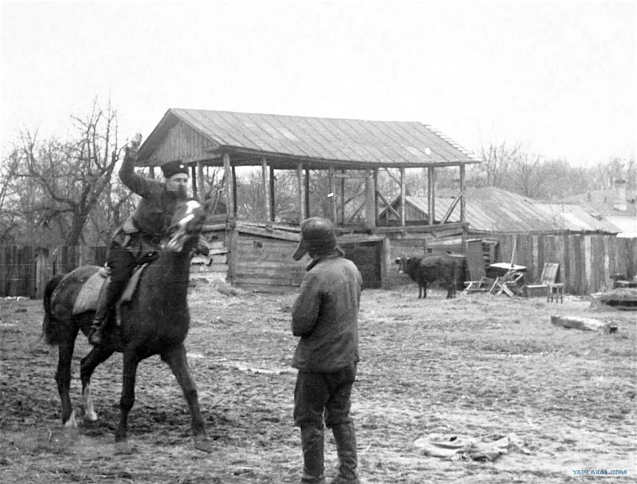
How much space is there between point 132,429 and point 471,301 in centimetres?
1981

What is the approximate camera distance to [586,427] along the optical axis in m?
8.38

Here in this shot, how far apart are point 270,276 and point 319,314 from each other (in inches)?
960

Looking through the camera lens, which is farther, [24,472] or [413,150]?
[413,150]

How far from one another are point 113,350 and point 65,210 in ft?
86.8

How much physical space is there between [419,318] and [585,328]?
502cm

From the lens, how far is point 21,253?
30.2m

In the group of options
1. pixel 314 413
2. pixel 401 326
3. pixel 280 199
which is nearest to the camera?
pixel 314 413

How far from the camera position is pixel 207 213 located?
7523mm

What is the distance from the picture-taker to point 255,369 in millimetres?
12297

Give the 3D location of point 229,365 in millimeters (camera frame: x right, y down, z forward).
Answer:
(-1248, 1736, 12734)

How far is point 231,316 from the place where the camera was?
21.8 meters

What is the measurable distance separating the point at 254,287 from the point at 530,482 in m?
24.3

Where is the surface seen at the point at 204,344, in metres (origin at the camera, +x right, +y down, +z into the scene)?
(-1.97, 1.77, 15.62)

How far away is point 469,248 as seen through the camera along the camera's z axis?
3500cm

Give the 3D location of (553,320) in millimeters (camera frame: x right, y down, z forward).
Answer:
(4961, 1659, 19078)

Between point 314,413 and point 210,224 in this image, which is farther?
point 210,224

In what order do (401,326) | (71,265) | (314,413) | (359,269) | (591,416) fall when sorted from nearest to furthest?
(314,413) < (591,416) < (401,326) < (71,265) < (359,269)

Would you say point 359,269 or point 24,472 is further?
point 359,269

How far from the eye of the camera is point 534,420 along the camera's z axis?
868 cm

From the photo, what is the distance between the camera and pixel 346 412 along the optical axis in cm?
634

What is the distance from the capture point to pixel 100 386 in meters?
10.4

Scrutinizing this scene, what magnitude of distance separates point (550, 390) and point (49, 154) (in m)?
26.5
